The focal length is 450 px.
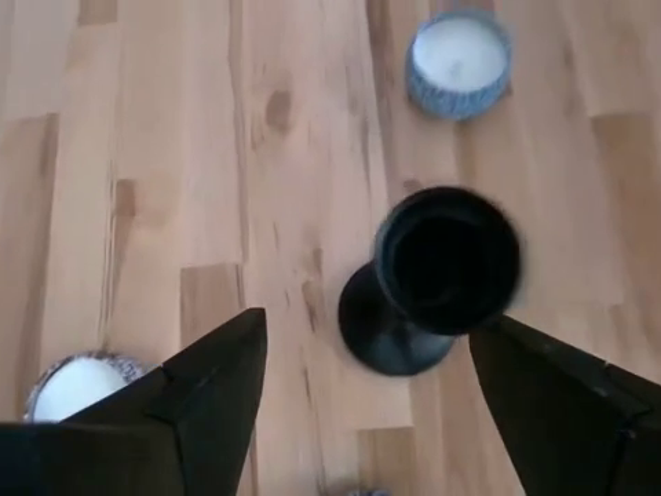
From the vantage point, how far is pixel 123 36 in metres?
0.331

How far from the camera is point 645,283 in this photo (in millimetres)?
259

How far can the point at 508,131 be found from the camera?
0.944ft

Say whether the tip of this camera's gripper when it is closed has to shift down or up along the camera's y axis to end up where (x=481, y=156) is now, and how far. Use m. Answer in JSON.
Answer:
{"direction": "up", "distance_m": 0.078}

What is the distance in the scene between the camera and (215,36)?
1.062ft

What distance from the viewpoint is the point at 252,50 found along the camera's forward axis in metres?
0.319

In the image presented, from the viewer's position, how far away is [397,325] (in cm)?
25.0

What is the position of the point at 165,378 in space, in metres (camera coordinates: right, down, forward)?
(-0.026, 0.020, 0.069)

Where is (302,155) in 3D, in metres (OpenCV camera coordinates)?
(-0.018, -0.061, 0.296)

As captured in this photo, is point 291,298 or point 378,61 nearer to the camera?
point 291,298

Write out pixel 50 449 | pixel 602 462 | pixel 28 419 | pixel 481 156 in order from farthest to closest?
pixel 481 156 > pixel 28 419 > pixel 602 462 > pixel 50 449

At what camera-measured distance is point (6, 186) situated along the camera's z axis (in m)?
0.309

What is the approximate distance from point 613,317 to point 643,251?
0.045m

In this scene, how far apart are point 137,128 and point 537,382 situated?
1.012 ft

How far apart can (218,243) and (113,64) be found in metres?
0.162

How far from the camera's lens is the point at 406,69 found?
27.7 cm

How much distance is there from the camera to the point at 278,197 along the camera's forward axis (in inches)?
11.43

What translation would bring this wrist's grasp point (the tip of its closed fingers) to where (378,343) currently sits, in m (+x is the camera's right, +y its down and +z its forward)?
(0.015, 0.035, 0.142)

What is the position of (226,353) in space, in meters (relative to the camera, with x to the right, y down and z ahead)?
(-0.018, 0.018, 0.078)

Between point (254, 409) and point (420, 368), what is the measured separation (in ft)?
0.575

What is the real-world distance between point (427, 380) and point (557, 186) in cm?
14.5

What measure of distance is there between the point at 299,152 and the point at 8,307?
214 mm

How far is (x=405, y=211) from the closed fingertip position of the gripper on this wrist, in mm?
29

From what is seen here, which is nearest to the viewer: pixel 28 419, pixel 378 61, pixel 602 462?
pixel 602 462

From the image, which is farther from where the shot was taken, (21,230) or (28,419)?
(21,230)

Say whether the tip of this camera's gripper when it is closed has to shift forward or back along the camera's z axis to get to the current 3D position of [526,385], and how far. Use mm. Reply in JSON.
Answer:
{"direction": "back", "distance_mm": 28}

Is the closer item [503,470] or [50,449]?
[50,449]
